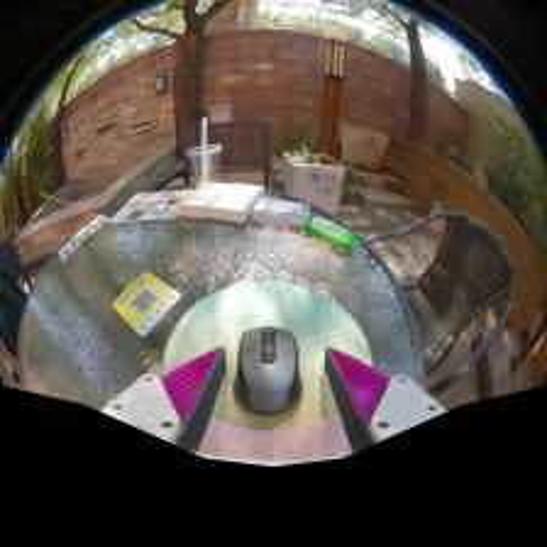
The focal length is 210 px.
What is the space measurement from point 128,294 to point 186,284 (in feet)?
0.32

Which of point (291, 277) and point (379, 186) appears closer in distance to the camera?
point (291, 277)

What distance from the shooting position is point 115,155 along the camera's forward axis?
2262 millimetres

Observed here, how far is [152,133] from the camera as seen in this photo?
7.267 ft

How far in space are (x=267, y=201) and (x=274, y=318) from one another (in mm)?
269

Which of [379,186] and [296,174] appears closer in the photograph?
[296,174]

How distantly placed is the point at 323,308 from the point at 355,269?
98 mm

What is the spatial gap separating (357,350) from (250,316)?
132 mm

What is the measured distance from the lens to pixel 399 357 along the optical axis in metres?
0.21

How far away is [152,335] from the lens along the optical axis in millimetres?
220

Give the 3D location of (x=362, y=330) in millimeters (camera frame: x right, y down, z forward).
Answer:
(108, 71, 238)

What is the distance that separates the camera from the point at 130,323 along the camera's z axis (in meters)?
0.23

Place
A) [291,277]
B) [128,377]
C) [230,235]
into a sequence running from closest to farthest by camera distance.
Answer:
[128,377]
[291,277]
[230,235]

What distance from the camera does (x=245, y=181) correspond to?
206.4cm

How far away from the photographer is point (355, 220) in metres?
1.90

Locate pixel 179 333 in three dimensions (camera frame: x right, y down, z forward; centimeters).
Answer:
(-10.9, 7.0, 22.3)

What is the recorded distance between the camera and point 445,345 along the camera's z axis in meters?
0.56

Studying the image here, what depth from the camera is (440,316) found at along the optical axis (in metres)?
0.64

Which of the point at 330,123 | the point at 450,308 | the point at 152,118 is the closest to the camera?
the point at 450,308

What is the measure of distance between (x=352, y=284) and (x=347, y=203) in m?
2.14

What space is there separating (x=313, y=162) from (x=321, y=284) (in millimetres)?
1600

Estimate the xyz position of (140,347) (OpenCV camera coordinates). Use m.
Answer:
(-0.159, 0.089, 0.206)

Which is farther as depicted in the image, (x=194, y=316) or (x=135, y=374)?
(x=194, y=316)
